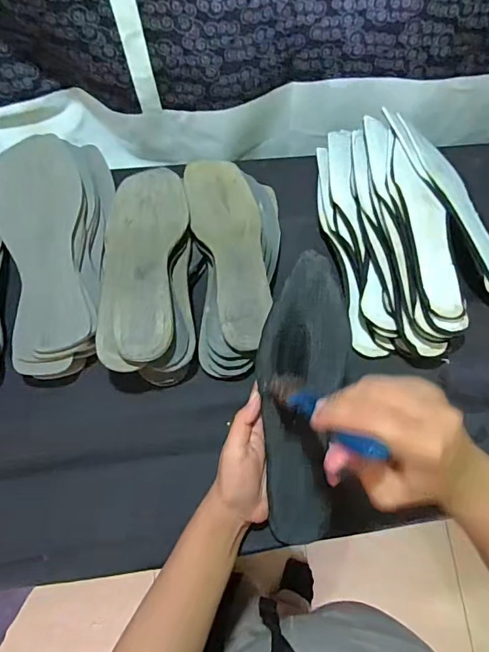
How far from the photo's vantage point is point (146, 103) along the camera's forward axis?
0.708m

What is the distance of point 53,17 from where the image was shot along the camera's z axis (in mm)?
587

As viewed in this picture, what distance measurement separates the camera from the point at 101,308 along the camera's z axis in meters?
0.456

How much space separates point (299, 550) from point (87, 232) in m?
1.052

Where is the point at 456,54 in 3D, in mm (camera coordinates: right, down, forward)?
(333, -418, 701)

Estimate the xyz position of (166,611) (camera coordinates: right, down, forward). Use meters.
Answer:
(-0.061, 0.233, 0.368)

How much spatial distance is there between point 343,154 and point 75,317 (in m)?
0.365

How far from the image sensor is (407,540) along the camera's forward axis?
124.7 cm

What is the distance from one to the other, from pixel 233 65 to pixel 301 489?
0.577m

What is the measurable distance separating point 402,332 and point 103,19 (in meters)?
0.526

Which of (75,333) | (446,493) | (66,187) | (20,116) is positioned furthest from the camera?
(20,116)

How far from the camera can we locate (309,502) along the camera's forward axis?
1.305ft

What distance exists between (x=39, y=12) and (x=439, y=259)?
1.817 feet

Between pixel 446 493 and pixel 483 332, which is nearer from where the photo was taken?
pixel 446 493

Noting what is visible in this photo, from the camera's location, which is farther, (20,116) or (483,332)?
(20,116)

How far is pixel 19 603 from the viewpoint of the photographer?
86.7 cm

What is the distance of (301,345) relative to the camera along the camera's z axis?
1.263 feet

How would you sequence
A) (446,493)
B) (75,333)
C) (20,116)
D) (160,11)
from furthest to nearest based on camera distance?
(20,116), (160,11), (75,333), (446,493)

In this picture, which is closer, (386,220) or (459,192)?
(386,220)

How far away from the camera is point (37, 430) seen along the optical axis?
0.498 m

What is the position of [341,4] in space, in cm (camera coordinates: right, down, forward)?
(13.8, -44.3, 64.3)

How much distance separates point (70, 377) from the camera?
0.499 metres

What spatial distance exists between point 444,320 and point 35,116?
0.675 meters
